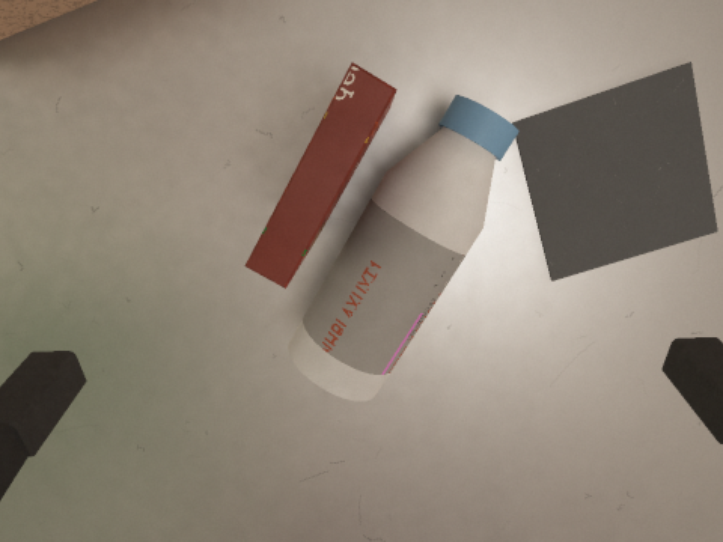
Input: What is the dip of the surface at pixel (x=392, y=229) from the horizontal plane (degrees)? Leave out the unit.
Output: 29
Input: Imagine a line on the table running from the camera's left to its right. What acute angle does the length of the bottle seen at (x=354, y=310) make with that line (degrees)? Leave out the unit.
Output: 60
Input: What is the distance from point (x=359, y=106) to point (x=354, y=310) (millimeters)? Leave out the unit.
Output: 89
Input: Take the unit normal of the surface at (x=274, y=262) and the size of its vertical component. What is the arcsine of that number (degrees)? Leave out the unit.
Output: 90
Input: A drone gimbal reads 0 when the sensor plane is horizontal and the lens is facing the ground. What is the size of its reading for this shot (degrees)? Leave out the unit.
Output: 15
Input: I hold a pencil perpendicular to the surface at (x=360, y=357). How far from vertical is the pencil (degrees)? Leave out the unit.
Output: 10
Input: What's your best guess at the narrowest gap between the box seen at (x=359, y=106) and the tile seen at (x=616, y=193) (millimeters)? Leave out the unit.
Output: 56
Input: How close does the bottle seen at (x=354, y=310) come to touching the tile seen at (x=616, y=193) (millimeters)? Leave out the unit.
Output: 13
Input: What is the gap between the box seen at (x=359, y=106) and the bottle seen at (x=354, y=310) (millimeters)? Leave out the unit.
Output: 12
